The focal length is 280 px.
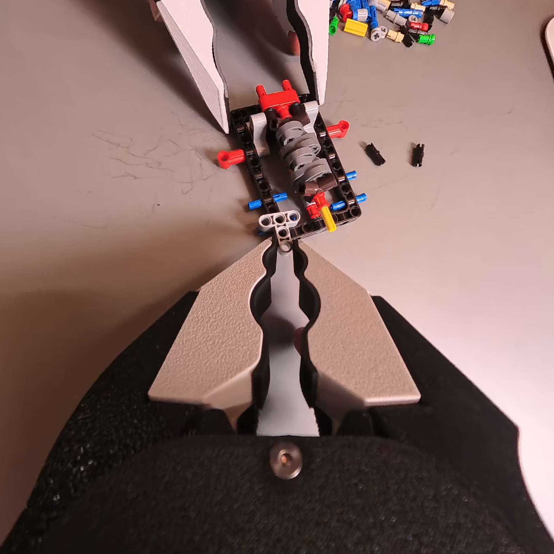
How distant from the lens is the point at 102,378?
0.230ft

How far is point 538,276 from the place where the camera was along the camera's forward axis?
0.18 metres

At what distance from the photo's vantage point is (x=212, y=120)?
0.578 ft

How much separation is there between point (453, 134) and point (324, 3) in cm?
12.3

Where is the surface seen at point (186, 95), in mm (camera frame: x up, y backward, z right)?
(119, -177, -59)

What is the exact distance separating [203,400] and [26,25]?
0.26 meters

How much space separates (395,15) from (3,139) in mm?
277

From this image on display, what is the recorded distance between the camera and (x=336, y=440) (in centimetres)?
5.3

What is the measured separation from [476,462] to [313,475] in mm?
32

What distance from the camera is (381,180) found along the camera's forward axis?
0.593 ft

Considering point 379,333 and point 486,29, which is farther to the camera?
point 486,29

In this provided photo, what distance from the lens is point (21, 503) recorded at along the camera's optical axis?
13.5 cm

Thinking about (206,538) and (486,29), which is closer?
(206,538)

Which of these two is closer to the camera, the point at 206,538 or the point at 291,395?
the point at 206,538

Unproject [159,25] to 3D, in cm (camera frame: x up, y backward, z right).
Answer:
(17.2, -18.4, -8.0)

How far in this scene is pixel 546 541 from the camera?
44mm

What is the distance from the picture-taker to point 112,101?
0.17 meters

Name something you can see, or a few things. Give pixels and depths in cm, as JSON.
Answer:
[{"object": "light grey T-shaped beam", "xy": [279, 222], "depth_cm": 15.5}]
